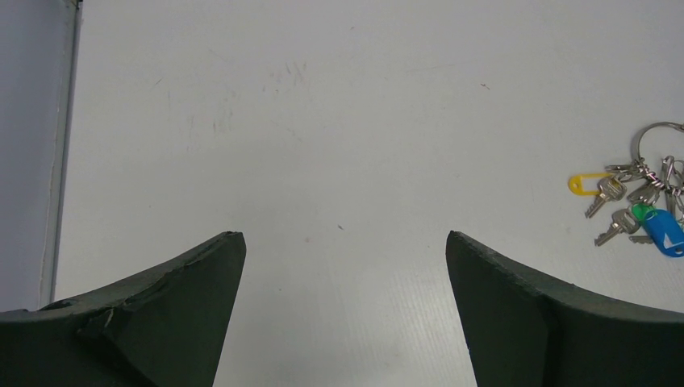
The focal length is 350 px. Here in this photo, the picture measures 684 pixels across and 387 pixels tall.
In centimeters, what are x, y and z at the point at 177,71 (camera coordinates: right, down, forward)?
(-21.6, -15.9, 44.0)

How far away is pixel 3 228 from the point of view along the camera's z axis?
0.369 metres

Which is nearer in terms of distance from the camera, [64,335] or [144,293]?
[64,335]

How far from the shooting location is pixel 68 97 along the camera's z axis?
46.6 centimetres

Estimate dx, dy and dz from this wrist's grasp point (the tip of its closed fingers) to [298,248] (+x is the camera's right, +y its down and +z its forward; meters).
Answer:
(-0.049, 0.035, 0.209)

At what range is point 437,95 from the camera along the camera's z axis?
408 mm

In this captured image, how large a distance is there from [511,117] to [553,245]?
14.8 centimetres

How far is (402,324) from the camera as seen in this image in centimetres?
32.9

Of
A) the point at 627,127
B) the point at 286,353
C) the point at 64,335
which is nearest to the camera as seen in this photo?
the point at 64,335

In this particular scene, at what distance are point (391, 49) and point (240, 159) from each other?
0.228m

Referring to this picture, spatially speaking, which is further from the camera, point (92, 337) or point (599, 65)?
point (599, 65)

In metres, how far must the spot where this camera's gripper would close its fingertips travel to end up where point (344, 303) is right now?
0.207

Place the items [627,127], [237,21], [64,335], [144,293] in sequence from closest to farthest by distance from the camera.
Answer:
[64,335], [144,293], [627,127], [237,21]

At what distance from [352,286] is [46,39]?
1.750ft

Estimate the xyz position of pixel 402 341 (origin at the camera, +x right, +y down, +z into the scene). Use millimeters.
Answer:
(52, 135, 324)

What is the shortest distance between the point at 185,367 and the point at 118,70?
477mm

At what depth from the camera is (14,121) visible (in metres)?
0.408

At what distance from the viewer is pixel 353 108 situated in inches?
16.08

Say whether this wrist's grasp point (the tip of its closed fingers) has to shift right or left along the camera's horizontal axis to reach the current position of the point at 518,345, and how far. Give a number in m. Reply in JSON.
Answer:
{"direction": "right", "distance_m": 0.044}

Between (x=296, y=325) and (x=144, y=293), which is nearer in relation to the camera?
(x=144, y=293)

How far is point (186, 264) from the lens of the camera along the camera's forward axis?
101 mm

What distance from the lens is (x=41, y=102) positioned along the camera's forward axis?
1.463 ft

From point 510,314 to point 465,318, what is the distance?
0.035 meters

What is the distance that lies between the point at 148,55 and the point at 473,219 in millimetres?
450

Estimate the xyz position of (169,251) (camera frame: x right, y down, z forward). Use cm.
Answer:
(-18.6, 5.7, 36.4)

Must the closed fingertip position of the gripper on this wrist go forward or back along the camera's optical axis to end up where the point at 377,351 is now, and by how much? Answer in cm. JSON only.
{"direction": "forward", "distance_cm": 17.3}

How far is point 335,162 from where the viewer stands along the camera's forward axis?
38.7cm
